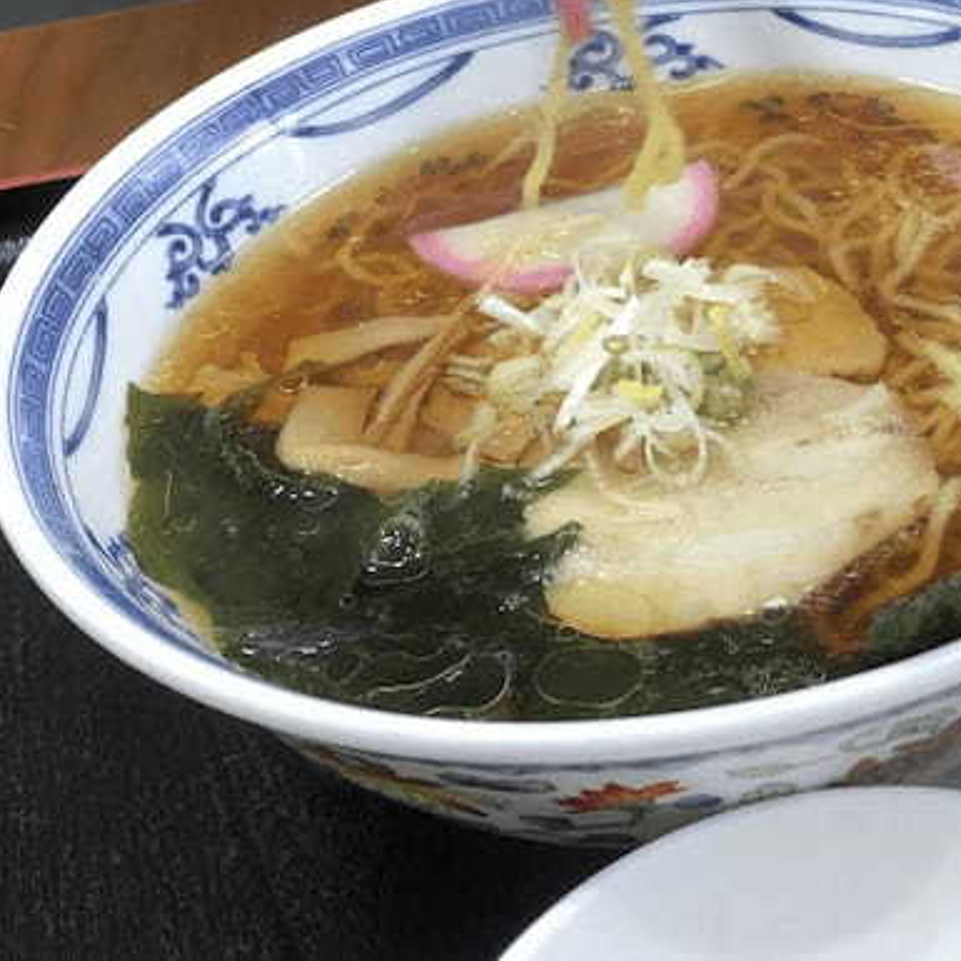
Operator: From where this photo was taken, how far away is the sliced chashu pork near column 742, row 512? [inches] Round it. Format: JSON
Robot: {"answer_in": 14}
